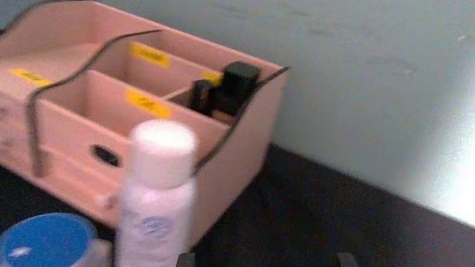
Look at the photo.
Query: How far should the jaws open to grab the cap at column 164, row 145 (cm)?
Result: About 3.3 centimetres
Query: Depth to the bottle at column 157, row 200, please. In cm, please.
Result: About 19.0 centimetres
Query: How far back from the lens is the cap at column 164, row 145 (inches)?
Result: About 7.1 inches
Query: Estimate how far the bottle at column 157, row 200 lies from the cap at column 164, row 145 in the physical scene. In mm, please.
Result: About 32 millimetres
